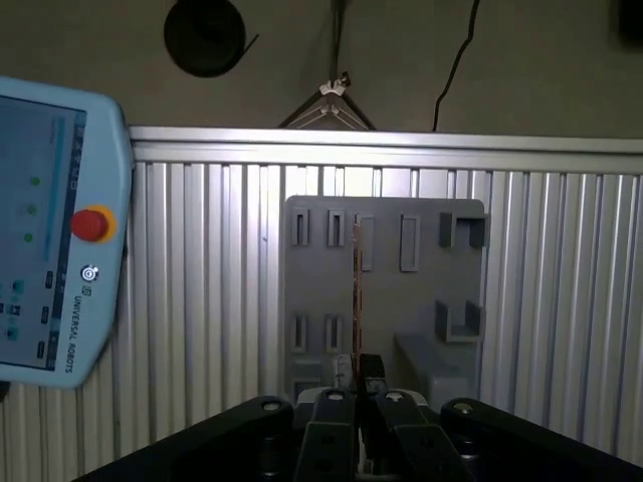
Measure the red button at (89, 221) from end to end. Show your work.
Real span ≈ 2.9 cm
Endpoints: (89, 210), (89, 241)
Apparent span = 241 - 210 = 31 px
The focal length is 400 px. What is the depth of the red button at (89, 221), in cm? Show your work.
Depth = focal length × real span / apparent span = 400 × 2.9 / 31 = 37.4 cm
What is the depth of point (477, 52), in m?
1.189
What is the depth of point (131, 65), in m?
1.195
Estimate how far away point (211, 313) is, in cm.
42.2
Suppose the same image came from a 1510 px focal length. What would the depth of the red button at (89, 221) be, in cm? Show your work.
Depth = focal length × real span / apparent span = 1510 × 2.9 / 31 = 141.3 cm
